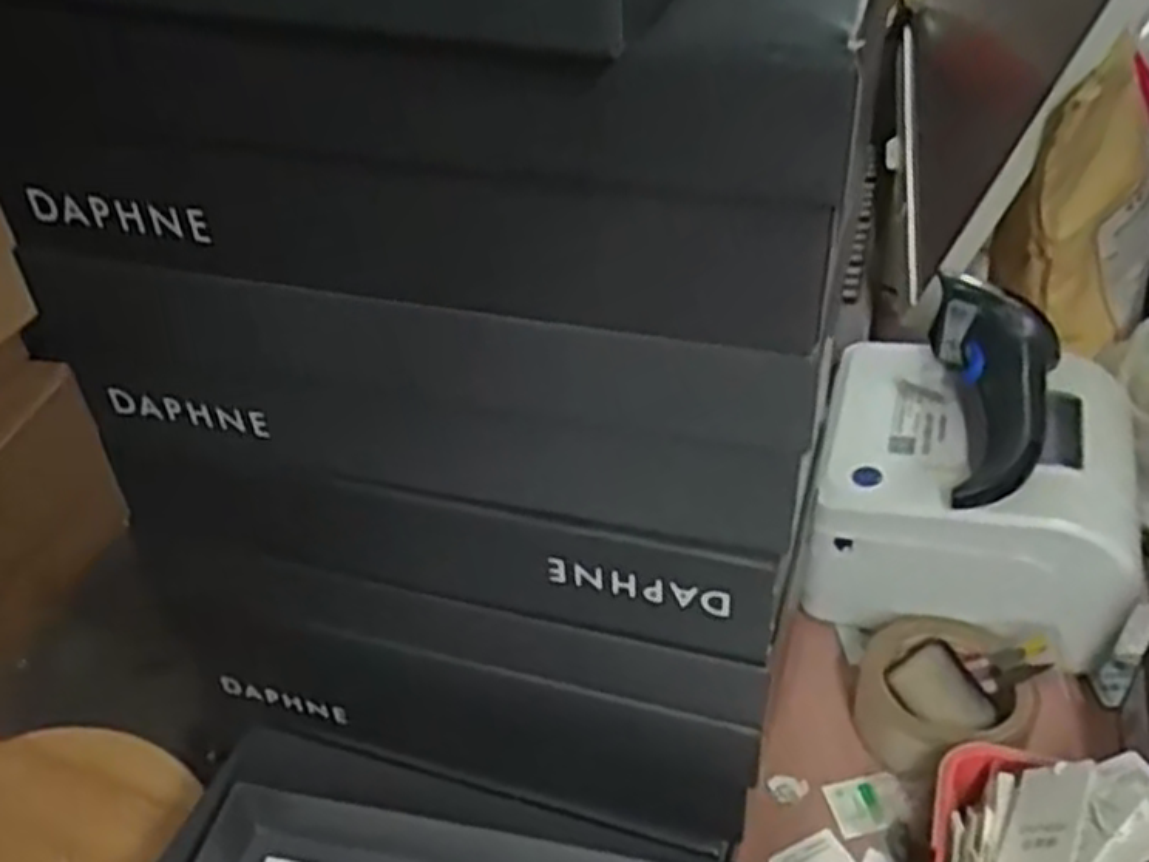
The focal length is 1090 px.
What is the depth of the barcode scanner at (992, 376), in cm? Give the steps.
Opposite edges: (961, 275), (990, 504)
True span ≈ 14.2 cm
Span in the image = sqrt((990 - 961)^2 + (504 - 275)^2) = 231 px
Depth = focal length * true span / span in the image = 1090 * 14.2 / 231 = 67.0 cm
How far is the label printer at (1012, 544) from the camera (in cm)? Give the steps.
Opposite edges: (813, 516), (1139, 516)
True span ≈ 21.2 cm
Span in the image = 1139 - 813 = 326 px
Depth = focal length * true span / span in the image = 1090 * 21.2 / 326 = 70.9 cm
